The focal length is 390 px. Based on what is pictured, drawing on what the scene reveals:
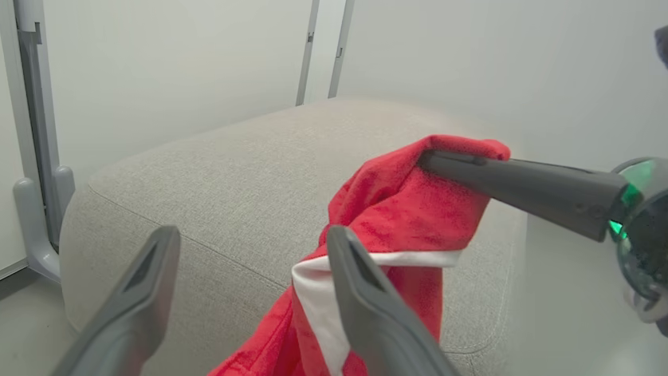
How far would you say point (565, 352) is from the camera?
2.862ft

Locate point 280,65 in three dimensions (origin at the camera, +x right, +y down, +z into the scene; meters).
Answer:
(-0.181, -0.419, 1.340)

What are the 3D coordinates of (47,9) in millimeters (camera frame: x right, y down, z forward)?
(-467, -297, 577)

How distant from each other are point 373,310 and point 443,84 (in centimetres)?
138.2

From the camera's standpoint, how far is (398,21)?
1.366 meters

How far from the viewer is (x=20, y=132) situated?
584 millimetres

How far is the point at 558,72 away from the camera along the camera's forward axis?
4.025 ft

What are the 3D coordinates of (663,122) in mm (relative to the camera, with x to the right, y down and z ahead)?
(869, -171, 1167)

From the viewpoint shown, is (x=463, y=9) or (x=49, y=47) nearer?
(x=49, y=47)

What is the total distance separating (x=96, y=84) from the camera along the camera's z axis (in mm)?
704

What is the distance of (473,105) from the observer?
1.345 m

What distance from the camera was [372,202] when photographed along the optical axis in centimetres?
20.8

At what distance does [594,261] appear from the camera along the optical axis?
1.275 meters

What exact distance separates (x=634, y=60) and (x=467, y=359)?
3.820ft

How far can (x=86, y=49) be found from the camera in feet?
2.172

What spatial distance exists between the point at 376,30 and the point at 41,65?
1.086m

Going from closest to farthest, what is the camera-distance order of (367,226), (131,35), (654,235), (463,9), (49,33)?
(654,235) < (367,226) < (49,33) < (131,35) < (463,9)

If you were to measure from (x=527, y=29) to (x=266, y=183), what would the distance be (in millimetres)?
1072

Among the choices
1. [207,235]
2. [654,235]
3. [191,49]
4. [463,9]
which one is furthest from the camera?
[463,9]

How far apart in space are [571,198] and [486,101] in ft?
4.106

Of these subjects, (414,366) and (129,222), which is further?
(129,222)

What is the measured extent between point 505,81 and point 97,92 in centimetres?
114.0

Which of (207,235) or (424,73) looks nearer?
(207,235)
